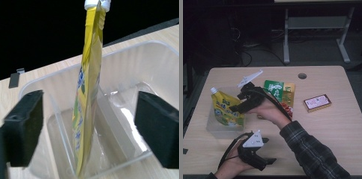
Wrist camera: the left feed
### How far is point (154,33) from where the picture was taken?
Estimated at 16.9 inches.

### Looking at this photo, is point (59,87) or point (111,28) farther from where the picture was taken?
Point (111,28) lies farther out.

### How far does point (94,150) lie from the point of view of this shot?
It's 10.1 inches away.

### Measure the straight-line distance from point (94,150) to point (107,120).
Straight line: 2.2 inches.

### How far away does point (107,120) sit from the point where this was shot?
Roughly 11.1 inches.

